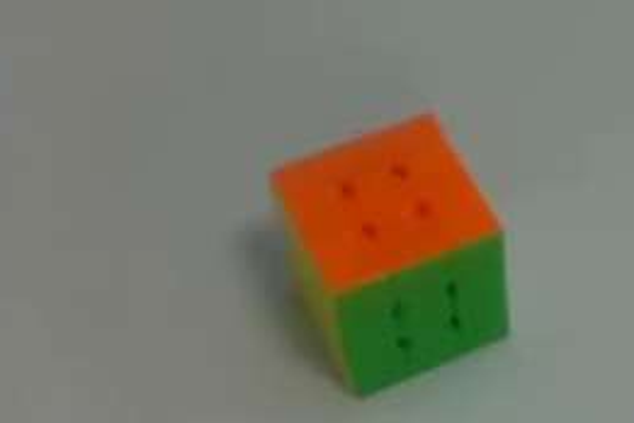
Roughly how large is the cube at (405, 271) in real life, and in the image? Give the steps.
Real span ≈ 7.3 cm
Endpoints: (352, 142), (442, 360)
Apparent span = √((442 - 352)² + (360 - 142)²) = 236 px
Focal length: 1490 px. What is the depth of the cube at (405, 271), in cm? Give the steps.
Distance from the camera = focal length × real span / apparent span = 1490 × 7.3 / 236 = 46.1 cm
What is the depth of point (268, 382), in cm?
46.4
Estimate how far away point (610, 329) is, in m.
0.47
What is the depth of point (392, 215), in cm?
43.8
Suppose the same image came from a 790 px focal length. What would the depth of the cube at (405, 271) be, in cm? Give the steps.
Distance from the camera = focal length × real span / apparent span = 790 × 7.3 / 236 = 24.4 cm
